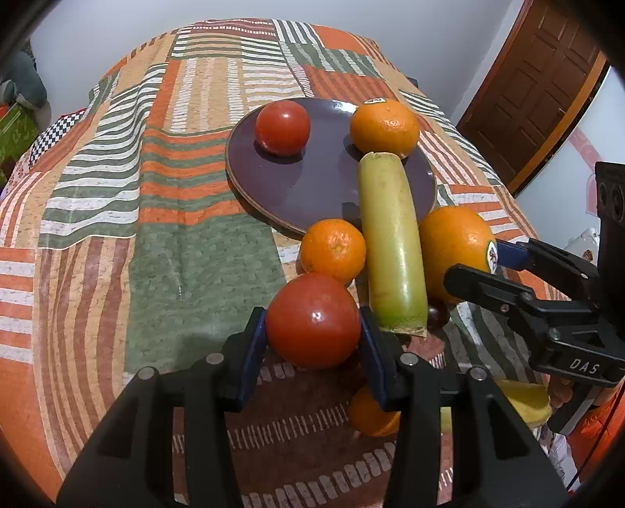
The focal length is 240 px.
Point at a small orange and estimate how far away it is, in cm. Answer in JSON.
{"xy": [332, 250], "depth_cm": 12.0}
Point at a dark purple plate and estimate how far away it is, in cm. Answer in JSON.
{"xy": [312, 187], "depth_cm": 18.7}
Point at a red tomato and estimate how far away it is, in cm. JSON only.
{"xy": [283, 127], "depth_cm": 17.0}
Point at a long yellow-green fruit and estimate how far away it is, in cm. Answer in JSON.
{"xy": [390, 242], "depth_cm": 12.1}
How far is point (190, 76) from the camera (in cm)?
23.0
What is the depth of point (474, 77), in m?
1.283
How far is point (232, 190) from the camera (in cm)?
17.3
